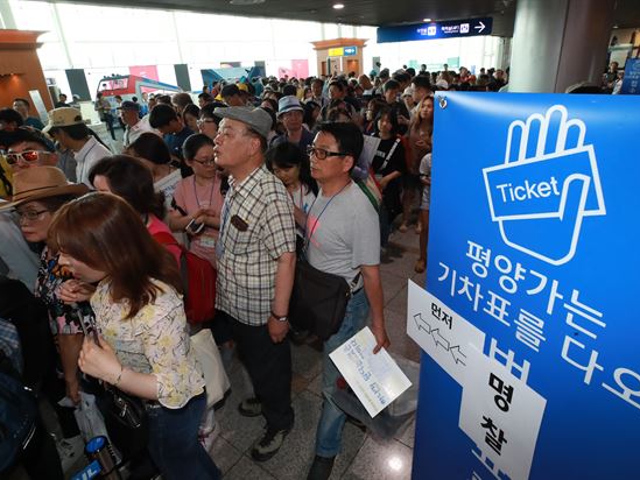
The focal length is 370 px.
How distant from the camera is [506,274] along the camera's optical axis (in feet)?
3.25

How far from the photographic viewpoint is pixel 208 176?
8.36ft

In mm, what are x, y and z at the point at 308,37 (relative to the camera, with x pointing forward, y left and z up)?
(28440, 950, 15757)

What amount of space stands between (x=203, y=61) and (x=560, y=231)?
1015 inches

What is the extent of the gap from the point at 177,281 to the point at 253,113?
0.90 m

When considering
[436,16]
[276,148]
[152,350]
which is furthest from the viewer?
[436,16]

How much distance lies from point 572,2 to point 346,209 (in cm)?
413

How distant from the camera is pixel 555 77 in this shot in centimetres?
429

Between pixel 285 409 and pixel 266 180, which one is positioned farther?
pixel 285 409

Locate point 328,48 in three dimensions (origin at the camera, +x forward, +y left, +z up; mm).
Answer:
(21593, -450, 11321)

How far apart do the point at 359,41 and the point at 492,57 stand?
1771cm

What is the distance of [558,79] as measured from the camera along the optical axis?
14.0 ft

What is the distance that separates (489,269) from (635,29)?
2849 cm

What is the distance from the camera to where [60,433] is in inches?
94.4

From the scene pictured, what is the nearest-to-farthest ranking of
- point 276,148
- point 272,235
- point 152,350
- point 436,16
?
point 152,350 < point 272,235 < point 276,148 < point 436,16

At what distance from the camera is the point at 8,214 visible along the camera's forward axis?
2089mm

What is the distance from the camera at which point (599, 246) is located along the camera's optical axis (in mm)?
768

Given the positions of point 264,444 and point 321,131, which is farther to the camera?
point 264,444

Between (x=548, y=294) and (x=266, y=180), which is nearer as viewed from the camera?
(x=548, y=294)

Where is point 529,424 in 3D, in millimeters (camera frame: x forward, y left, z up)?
(1045, -586, -518)

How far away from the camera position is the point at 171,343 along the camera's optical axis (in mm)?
1268

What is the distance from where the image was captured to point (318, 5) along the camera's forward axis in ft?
29.6

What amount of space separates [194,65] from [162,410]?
80.5 ft
